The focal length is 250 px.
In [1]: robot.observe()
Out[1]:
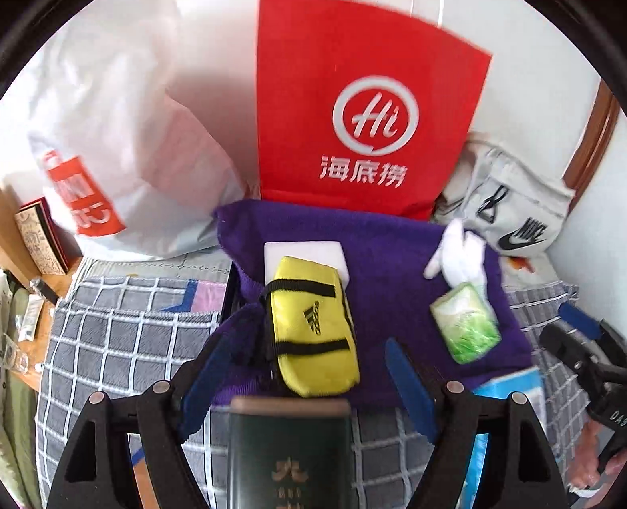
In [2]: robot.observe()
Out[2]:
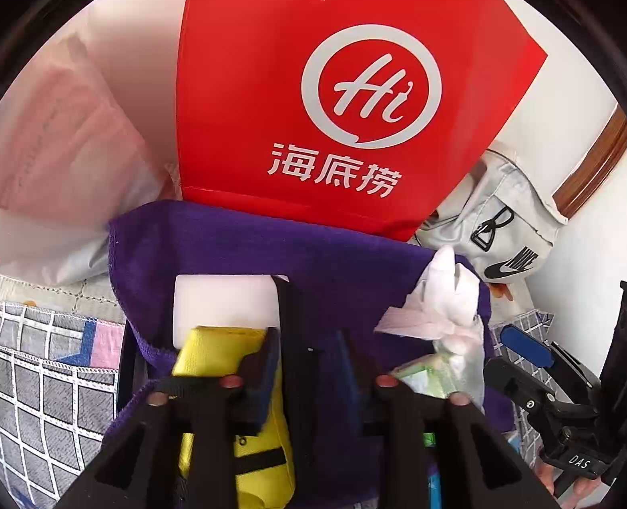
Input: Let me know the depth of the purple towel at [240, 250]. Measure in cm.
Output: 18.8 centimeters
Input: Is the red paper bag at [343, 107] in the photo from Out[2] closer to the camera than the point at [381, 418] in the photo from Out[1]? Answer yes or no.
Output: yes
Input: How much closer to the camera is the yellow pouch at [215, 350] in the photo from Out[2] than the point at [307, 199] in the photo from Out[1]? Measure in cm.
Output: 18.6 centimeters
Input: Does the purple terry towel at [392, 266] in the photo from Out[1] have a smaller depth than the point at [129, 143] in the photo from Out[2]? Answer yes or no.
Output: no
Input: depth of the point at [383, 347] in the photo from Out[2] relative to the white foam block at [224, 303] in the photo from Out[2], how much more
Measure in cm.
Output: 5.1 centimeters
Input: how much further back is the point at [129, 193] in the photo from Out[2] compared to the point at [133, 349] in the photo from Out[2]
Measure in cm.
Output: 2.7 centimeters
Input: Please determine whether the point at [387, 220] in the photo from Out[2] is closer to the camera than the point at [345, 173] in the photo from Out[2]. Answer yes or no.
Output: no
